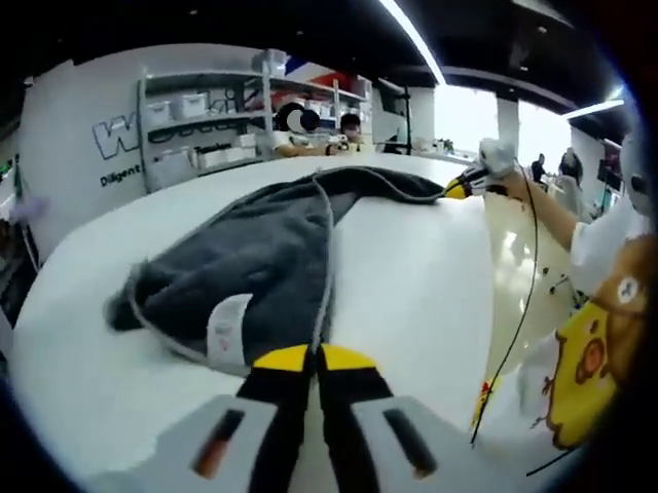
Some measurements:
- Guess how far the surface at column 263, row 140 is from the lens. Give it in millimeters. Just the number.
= 1632
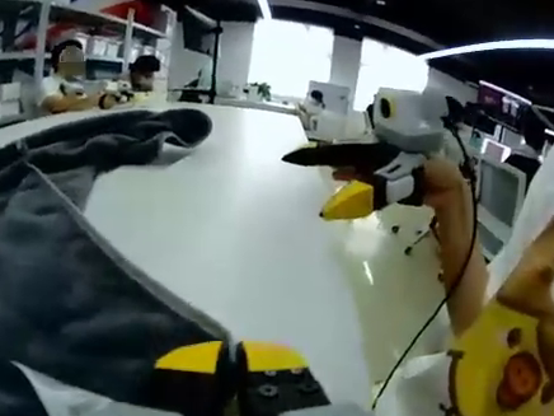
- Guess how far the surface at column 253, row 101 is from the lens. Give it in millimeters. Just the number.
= 3335
